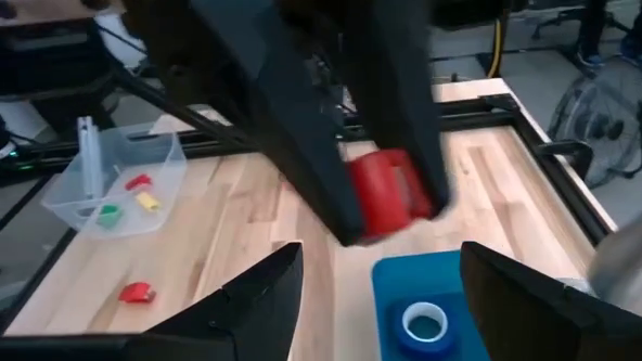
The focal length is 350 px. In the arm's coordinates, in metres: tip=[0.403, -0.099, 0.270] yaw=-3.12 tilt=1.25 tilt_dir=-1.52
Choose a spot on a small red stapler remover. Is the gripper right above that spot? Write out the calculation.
Small red stapler remover: at (382, 194)
Spot straight below the gripper: (389, 257)
Offset right in the picture: about -0.001 m
Offset up in the picture: about -0.016 m (as if seen from straight overhead; perspective puts the point's pixel above the landing spot)
Picture right, in the arm's axes = (cos(yaw), sin(yaw)) = (cos(-3.12), sin(-3.12)) = (-1.000, -0.022)
Picture up, in the arm's axes = (-sin(yaw), cos(yaw)) = (0.022, -1.000)
Move = offset right * picture right + offset up * picture up = -0.001 * (-1.000, -0.022) + (-0.016) * (0.022, -1.000) = (0.001, 0.016) m
Target = tip + move = (0.403, -0.099) + (0.001, 0.016) = (0.404, -0.083) m
Length of the move = sqrt(0.001^2 + 0.016^2) = 0.016 m
Lined up (within 0.02 m)? 0.016 < 0.02, so yes
